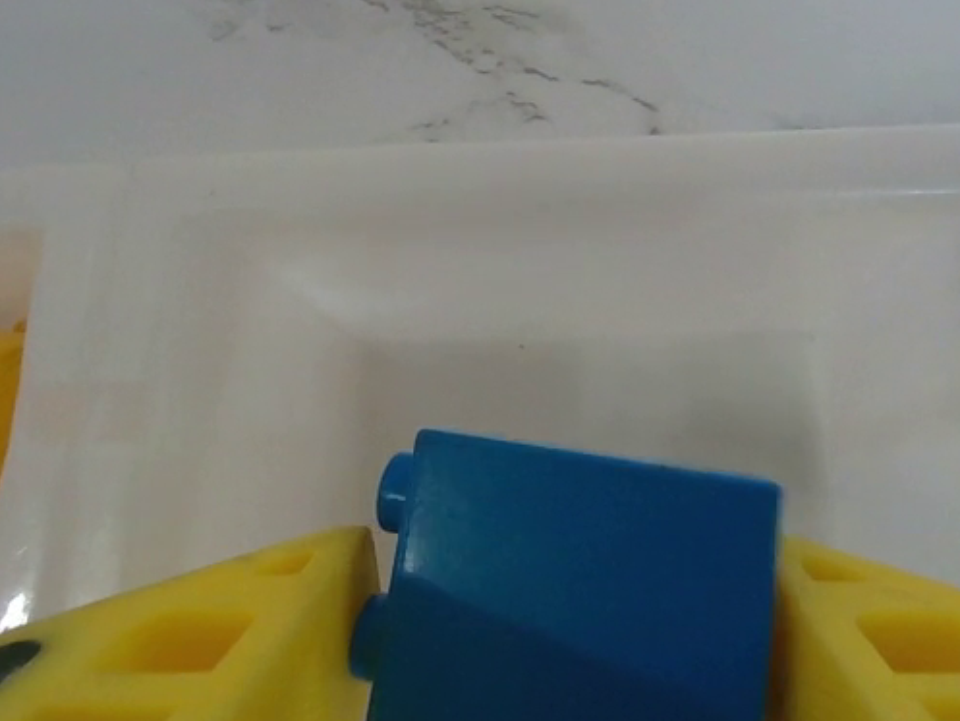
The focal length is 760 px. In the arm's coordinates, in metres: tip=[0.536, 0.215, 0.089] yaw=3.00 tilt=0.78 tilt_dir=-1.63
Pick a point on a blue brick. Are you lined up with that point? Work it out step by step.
Blue brick: at (582, 563)
Where the gripper would land if lowered vertically: (556, 570)
Gap right in the picture ~ 0.004 m
Gap up in the picture ~ 0.001 m
Picture right, in the arm's axes = (cos(yaw), sin(yaw)) = (cos(3.00), sin(3.00)) = (-0.990, 0.141)
Picture up, in the arm's axes = (-sin(yaw), cos(yaw)) = (-0.141, -0.990)
Move = gap right * picture right + gap up * picture up = 0.004 * (-0.990, 0.141) + 0.001 * (-0.141, -0.990) = (-0.004, 0.000) m
Target = tip + move = (0.536, 0.215) + (-0.004, 0.000) = (0.532, 0.215) m
Distance to move = sqrt((-0.004)**2 + 0.000**2) = 0.004 m
Lined up (within 0.02 m)? 0.004 < 0.02, so yes
